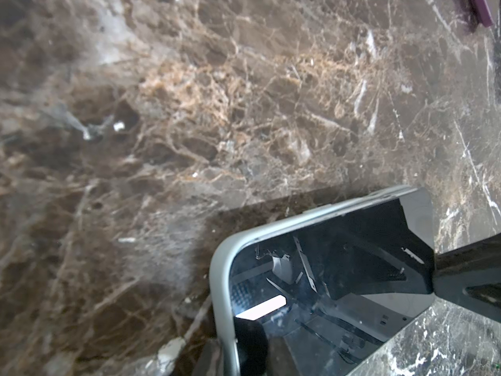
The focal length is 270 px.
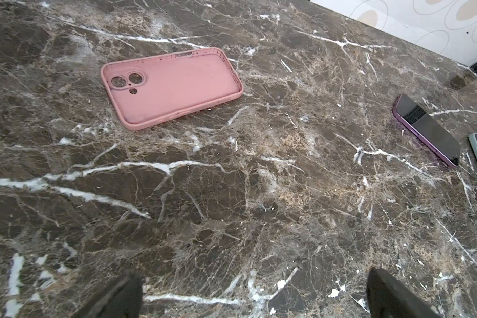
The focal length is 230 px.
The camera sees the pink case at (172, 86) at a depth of 26.5 centimeters.
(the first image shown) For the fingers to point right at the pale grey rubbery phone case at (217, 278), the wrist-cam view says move up.
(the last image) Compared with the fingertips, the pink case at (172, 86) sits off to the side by 9.3 centimeters left.
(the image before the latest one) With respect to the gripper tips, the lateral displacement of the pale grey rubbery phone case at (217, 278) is 0.9 centimeters left.
